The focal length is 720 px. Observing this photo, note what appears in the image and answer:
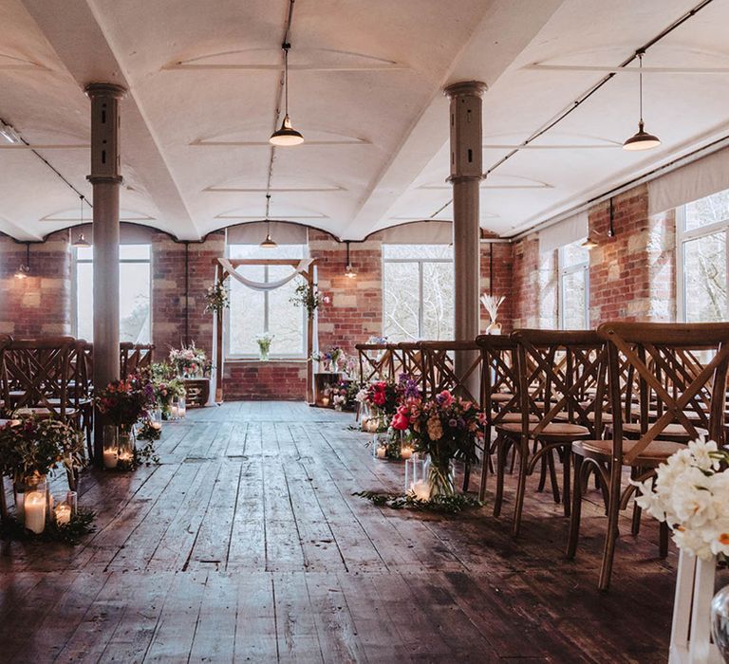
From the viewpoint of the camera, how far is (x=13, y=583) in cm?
266

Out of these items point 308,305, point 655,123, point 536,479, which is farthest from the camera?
point 308,305

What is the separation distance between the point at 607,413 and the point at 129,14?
3.99m

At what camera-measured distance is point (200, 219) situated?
12.4m

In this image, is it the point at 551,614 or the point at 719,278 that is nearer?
the point at 551,614

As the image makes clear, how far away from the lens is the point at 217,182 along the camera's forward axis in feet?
34.0

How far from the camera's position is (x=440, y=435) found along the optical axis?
146 inches

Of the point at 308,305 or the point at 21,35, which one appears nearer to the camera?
the point at 21,35

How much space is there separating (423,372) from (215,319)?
878cm

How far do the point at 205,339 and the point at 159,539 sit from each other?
1075cm

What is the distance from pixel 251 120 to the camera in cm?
785

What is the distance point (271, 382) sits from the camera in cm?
1384

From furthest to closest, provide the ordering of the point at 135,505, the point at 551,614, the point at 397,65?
the point at 397,65, the point at 135,505, the point at 551,614

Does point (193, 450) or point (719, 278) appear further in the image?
point (719, 278)

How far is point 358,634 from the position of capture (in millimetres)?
2199

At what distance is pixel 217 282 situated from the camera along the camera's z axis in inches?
521

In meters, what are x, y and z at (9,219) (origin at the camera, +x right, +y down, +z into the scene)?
(-5.88, -1.87, 12.02)

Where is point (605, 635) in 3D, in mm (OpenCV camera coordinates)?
(727, 916, 2189)

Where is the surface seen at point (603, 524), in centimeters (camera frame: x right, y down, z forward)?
(120, 96, 363)

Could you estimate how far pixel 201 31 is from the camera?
545cm

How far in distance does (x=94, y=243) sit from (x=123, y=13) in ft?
6.36

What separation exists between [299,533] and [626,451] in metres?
1.58

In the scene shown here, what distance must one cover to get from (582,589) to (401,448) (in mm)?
3082
